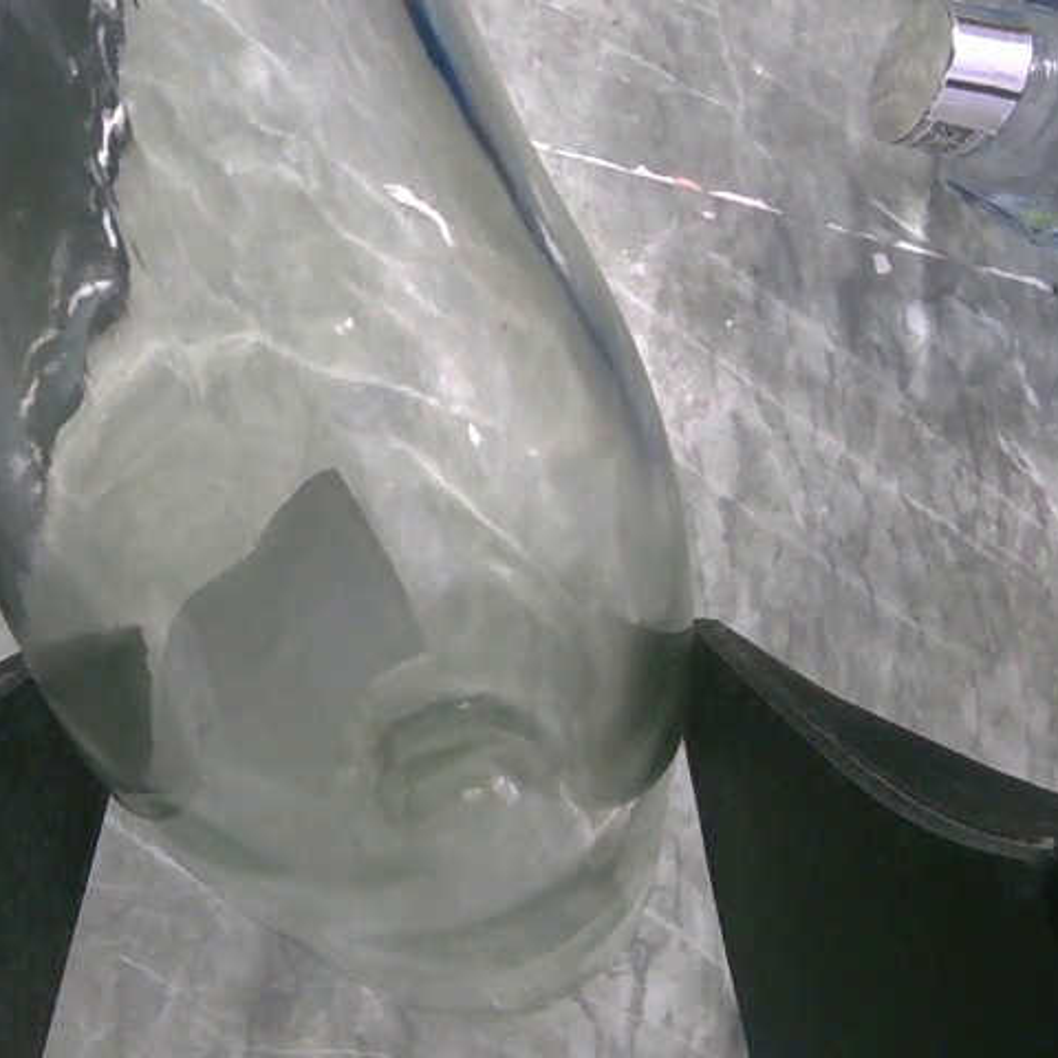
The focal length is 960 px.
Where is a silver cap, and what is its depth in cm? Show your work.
Pixel: (959, 49)
Edge pixels: (878, 63), (1021, 91)
Span in the image = sqrt((1021 - 878)^2 + (91 - 63)^2) = 146 px
True span ≈ 3.5 cm
Distance = focal length * true span / span in the image = 960 * 3.5 / 146 = 23.0 cm
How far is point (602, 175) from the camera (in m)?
0.298
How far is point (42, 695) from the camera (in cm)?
11.6
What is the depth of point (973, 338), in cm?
31.1
